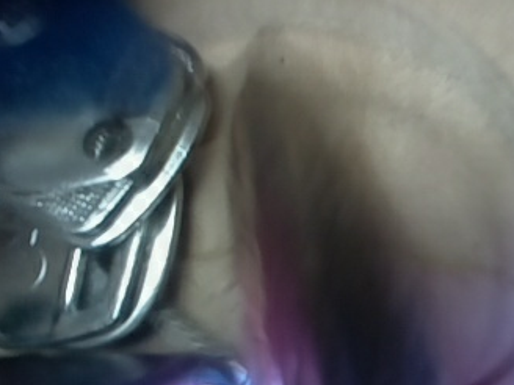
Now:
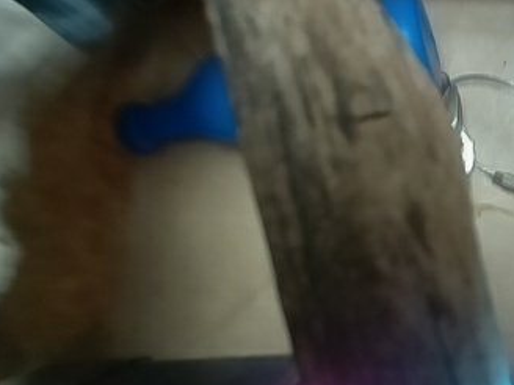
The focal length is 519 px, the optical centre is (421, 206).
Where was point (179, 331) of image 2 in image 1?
out of view
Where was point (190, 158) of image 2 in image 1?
out of view
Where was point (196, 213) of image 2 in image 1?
out of view
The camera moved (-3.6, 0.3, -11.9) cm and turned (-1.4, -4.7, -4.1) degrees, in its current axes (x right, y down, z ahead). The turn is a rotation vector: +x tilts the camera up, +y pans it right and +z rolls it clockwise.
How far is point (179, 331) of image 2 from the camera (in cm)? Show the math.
Match in image 1: out of view, so can't triangulate
Depth ≈ 18.9 cm
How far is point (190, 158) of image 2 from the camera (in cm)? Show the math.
Match in image 1: out of view, so can't triangulate
Depth ≈ 19.1 cm
